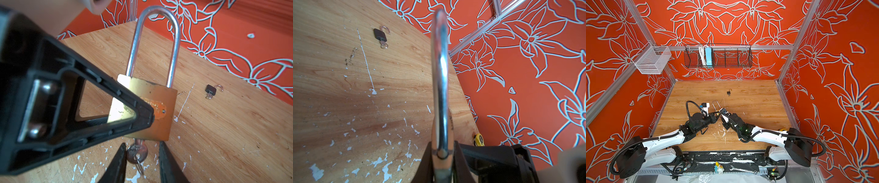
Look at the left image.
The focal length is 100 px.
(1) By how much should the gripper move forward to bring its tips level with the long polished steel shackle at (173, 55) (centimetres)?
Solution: 4.1
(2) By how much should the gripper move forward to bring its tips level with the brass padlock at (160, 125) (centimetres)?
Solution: 0.5
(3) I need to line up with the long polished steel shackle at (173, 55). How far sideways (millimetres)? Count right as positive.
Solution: 32
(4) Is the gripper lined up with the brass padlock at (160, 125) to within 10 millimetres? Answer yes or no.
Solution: no
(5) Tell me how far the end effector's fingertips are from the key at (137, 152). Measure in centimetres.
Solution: 0.6
